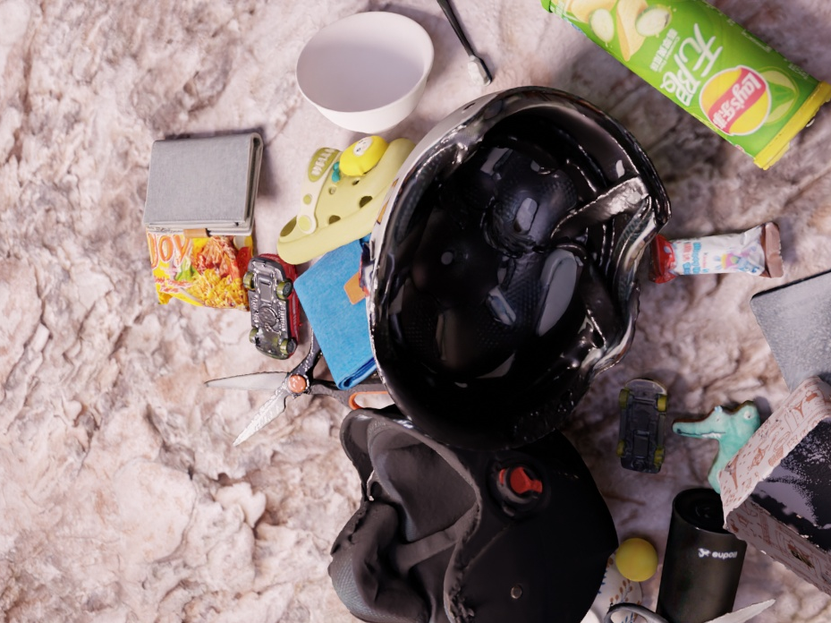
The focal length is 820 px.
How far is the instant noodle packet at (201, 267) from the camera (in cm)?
88.7
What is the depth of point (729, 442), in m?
0.70
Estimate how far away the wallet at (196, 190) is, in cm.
84.1
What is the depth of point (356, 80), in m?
0.68
